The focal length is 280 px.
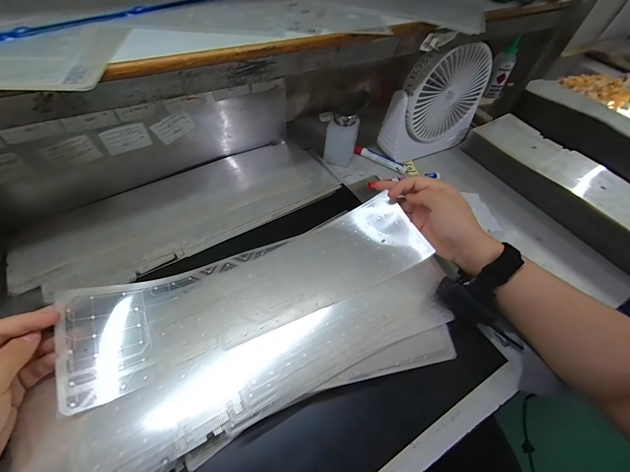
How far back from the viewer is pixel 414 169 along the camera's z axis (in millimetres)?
568

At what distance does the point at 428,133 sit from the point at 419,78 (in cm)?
12.3

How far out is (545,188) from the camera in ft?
1.619

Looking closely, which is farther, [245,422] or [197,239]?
[197,239]

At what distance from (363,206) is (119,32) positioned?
0.323 metres

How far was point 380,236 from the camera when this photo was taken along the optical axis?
38.6 cm

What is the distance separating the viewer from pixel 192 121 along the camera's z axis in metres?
0.449

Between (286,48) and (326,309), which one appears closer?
(286,48)

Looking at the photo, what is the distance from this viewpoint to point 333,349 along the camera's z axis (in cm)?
30.4

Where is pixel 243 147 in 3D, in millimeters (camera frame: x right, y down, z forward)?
(-140, -173, 546)

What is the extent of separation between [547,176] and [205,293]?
1.899ft

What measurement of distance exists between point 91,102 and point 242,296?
0.230m

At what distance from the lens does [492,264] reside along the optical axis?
332 millimetres

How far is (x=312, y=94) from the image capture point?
680 mm

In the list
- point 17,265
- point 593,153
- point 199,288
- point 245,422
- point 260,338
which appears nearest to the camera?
point 245,422

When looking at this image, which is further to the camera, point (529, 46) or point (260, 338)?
point (529, 46)

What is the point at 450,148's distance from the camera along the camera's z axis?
0.625m

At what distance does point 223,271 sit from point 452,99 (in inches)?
19.54

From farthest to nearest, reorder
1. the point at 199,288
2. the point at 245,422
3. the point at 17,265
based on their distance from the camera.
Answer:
the point at 17,265
the point at 199,288
the point at 245,422

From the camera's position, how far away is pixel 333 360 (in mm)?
299

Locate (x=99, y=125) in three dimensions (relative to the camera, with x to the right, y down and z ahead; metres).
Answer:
(-0.295, -0.151, 0.382)

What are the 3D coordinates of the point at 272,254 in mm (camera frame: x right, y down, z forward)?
(-56, 24, 366)

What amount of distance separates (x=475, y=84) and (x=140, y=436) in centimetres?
69.0
